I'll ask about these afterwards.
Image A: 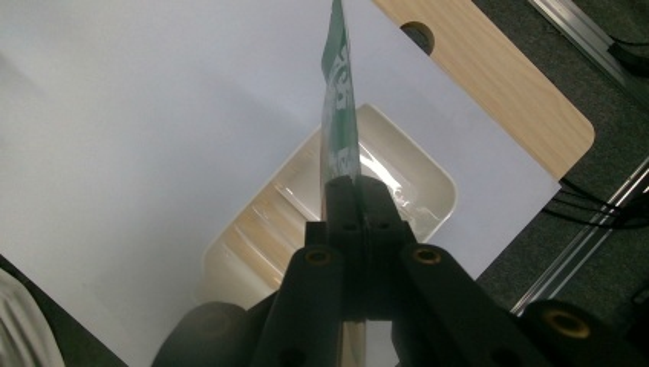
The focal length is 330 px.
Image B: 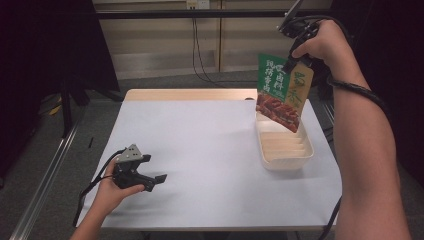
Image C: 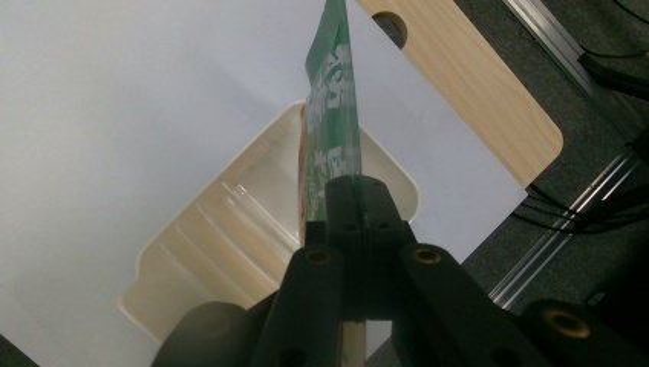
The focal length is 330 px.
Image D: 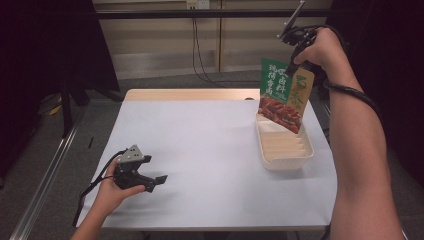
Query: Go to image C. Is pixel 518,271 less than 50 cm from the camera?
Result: Nope.
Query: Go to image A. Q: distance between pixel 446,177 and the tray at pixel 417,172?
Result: 5.6 cm.
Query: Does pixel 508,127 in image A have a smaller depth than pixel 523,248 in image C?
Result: Yep.
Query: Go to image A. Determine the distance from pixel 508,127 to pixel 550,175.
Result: 7.2 cm.
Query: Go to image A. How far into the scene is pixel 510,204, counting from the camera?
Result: 38.5 cm.
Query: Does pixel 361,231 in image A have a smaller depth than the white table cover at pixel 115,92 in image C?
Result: Yep.
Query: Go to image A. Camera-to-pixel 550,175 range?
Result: 38.6 cm.
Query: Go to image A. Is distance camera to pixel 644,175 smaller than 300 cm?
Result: Yep.
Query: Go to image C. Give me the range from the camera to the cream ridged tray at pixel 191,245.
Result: 32.7 cm.
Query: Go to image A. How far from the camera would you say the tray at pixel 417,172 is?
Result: 34.8 cm.
